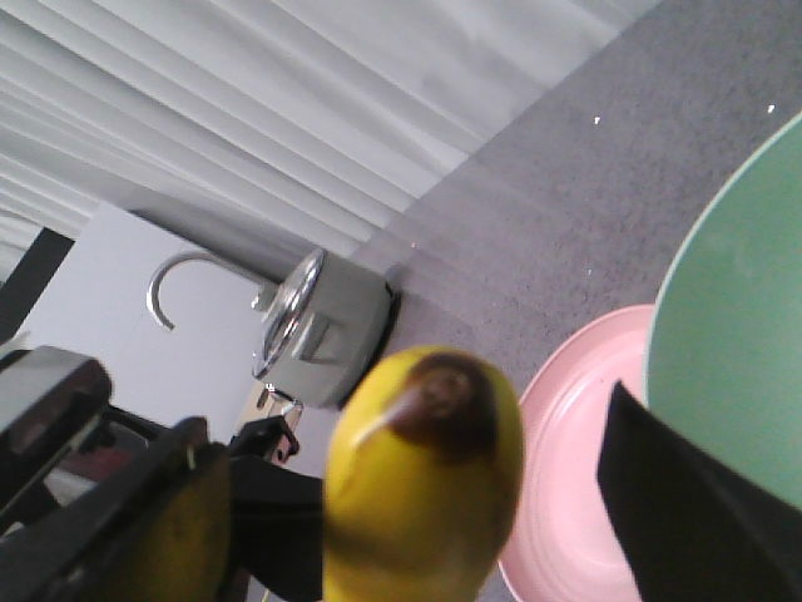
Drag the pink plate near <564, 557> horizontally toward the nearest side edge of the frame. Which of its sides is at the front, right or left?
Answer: right
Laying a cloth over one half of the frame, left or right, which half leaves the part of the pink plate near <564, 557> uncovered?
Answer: left
